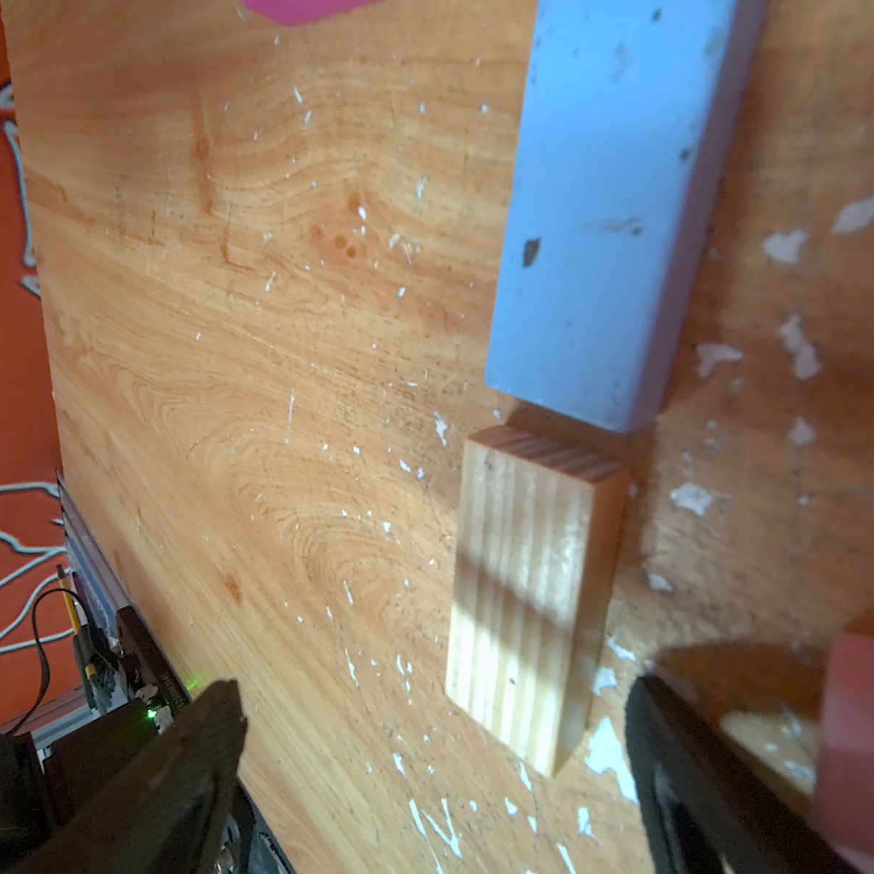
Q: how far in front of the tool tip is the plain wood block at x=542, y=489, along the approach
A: 12 mm
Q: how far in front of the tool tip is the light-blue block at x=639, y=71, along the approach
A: 18 mm
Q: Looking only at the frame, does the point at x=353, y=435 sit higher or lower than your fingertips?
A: higher
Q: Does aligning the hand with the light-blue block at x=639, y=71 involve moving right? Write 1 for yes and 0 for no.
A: 1
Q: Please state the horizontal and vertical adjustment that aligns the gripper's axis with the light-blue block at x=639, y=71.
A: 27 mm to the right / 99 mm up
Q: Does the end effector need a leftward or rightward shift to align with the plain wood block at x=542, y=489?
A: right
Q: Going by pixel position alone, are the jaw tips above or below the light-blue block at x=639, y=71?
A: below
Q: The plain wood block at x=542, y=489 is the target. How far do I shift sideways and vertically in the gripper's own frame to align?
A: 18 mm to the right / 39 mm up
